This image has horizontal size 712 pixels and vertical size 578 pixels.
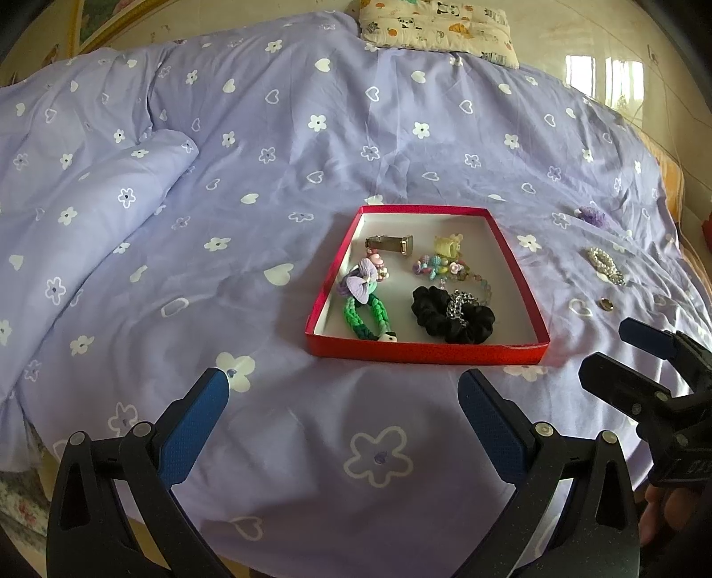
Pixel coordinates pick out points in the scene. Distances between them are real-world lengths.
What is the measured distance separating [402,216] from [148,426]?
1.412 ft

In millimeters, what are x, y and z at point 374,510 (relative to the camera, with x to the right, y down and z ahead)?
(19, 133, 128)

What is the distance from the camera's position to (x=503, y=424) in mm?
69

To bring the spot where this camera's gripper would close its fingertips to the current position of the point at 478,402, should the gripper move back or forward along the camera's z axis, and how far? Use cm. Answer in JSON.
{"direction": "back", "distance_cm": 4.1}

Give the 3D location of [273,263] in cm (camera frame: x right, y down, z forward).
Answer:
(-9.0, -3.7, 34.4)

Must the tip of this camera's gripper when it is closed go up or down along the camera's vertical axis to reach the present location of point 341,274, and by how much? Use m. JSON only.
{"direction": "up", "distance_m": 0.056}

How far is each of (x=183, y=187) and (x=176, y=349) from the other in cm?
51.1

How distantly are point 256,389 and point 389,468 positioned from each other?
117mm

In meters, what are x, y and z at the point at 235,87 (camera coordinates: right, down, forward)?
(-0.268, -0.511, 0.503)

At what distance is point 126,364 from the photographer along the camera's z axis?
215 mm

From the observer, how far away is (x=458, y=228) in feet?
1.28

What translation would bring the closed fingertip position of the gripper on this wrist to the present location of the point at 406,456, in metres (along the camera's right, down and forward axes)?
(0.039, 0.065, 0.013)

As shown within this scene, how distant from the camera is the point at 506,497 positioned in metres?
0.11

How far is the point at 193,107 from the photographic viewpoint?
0.53 meters

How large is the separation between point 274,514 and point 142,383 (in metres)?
0.17

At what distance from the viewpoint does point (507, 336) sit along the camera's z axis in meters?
0.22

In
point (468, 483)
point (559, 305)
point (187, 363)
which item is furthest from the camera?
point (559, 305)

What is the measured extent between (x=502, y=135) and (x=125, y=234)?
88.8 cm

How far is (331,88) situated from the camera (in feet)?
1.64

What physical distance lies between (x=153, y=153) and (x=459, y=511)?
2.561 feet

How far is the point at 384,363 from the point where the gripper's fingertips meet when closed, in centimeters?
8.7

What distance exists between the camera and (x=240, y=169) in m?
0.56

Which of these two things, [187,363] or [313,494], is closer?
[313,494]

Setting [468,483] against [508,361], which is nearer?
[468,483]

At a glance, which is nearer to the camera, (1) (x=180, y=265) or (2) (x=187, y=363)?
(2) (x=187, y=363)

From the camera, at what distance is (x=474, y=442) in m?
0.14

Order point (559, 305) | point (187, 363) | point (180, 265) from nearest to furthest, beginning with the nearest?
point (187, 363) → point (559, 305) → point (180, 265)
